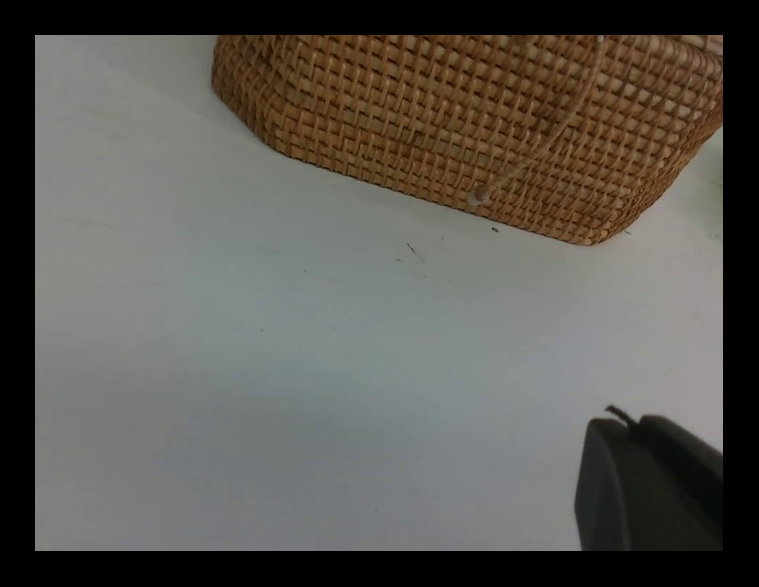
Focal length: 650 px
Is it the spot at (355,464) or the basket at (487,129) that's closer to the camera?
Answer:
the spot at (355,464)
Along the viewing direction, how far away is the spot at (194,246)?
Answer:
~26.5 centimetres
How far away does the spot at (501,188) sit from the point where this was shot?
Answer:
~34.2 centimetres
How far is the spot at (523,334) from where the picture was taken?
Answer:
~31.5 centimetres
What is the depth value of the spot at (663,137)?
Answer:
~31.4 centimetres
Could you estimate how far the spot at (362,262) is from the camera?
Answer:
~30.3 centimetres
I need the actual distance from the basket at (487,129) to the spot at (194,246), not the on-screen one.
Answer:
~15.1 centimetres
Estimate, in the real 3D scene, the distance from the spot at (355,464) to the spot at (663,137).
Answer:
~21.7 centimetres
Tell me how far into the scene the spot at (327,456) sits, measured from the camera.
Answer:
~22.4 centimetres
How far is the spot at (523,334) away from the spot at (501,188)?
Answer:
~8.1 centimetres
